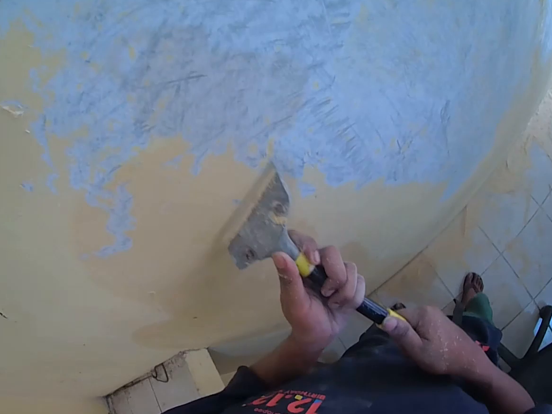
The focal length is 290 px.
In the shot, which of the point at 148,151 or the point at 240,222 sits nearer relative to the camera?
the point at 148,151

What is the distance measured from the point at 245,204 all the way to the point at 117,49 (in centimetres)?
17.7

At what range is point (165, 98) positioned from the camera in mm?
155

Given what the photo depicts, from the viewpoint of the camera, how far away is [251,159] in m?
0.233

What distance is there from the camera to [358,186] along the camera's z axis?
367 millimetres

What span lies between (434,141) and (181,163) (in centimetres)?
38.2

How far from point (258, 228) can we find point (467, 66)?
1.149ft

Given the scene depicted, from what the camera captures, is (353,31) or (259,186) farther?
(259,186)

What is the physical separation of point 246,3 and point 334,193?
25.1 cm

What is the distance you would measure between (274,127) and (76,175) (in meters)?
0.149

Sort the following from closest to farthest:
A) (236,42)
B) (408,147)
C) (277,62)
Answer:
(236,42) → (277,62) → (408,147)

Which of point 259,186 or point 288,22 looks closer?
point 288,22

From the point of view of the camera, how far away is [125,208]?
0.666 feet

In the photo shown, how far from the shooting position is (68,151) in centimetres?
14.4

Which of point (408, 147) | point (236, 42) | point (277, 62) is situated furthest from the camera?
point (408, 147)

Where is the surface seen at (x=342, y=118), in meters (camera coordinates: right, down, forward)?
(0.062, -0.078, 0.251)

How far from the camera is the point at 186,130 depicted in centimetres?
18.0

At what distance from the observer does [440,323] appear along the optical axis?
10.80 inches

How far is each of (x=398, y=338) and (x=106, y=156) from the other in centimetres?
32.2

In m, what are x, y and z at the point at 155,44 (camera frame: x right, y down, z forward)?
(-0.062, -0.085, 0.126)

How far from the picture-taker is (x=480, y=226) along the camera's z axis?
46.64 inches

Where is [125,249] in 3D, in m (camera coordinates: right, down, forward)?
(-0.135, 0.041, 0.239)

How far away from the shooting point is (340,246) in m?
0.508
